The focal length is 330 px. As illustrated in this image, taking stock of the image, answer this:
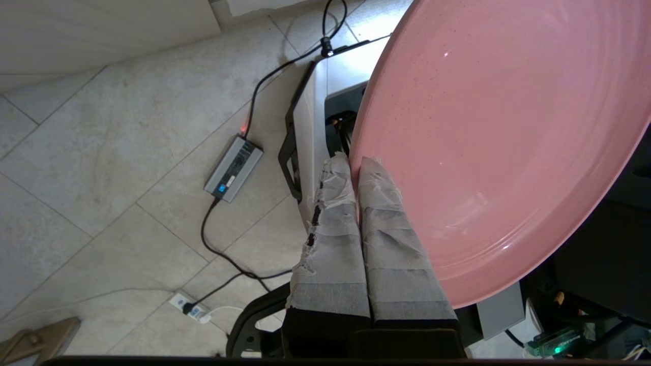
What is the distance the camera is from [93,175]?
39.91 inches

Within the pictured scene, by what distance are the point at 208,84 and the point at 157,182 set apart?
0.356 meters

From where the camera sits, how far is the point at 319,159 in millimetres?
893

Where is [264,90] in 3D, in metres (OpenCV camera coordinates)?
(-0.199, -0.310, 1.056)

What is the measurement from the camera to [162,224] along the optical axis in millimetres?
1114

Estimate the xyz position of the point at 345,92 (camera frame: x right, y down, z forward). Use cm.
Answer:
(5.1, -25.8, 90.3)

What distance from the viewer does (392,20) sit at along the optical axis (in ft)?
3.512

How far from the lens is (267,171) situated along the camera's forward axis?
45.03 inches

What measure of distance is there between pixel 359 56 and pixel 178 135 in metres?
0.608

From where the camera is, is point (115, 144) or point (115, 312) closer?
point (115, 144)

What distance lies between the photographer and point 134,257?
3.692ft

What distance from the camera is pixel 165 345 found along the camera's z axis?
1.262 m

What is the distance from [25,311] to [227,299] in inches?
25.46

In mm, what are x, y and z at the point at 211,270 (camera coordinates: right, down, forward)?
(-423, 308, 1211)

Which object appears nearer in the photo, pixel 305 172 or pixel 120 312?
pixel 305 172

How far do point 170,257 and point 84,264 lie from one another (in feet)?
0.883

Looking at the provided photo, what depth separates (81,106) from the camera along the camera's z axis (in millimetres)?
948

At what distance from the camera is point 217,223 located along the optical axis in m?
1.160

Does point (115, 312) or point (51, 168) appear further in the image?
point (115, 312)

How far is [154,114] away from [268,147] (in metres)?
0.361

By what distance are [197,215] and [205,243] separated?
0.113 metres
